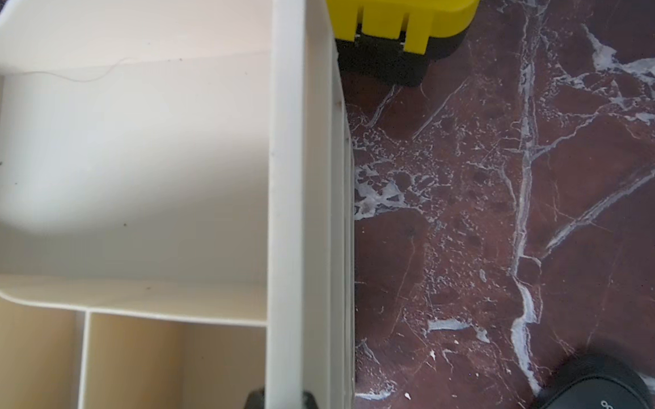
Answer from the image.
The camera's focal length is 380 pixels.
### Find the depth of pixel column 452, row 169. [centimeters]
36.3 centimeters, roughly.

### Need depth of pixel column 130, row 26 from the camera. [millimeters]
About 127 millimeters.

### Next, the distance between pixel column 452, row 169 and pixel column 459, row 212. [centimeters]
Roughly 3.7 centimeters in a straight line.

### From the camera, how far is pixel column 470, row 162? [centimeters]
About 36.1 centimeters.

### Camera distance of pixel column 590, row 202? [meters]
Somewhere near 0.350 meters.

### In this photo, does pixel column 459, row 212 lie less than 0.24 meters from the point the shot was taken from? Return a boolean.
false

